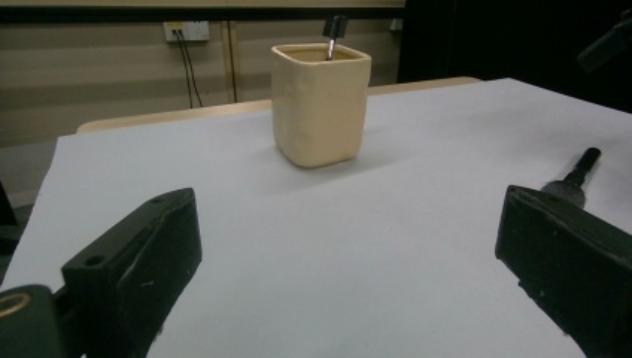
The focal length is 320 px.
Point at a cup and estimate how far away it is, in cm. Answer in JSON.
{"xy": [321, 102], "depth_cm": 29.5}
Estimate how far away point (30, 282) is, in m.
0.207
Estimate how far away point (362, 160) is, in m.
0.360
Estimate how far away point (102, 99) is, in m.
1.261
